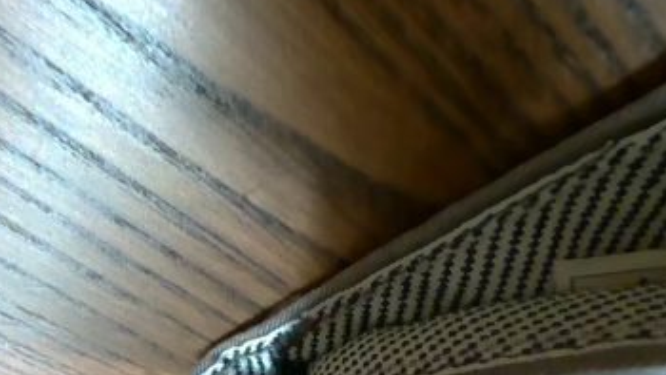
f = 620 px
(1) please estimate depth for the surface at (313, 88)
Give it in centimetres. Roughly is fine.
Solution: 6 cm.
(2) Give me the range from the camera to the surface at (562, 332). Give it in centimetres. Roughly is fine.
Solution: 7 cm.
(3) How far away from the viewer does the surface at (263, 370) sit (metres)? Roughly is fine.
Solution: 0.10 m.
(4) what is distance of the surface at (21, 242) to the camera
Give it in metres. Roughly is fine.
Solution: 0.08 m.
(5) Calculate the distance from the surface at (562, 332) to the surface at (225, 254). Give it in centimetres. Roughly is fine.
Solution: 4 cm.
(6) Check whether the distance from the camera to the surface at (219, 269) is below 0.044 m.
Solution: Nope.
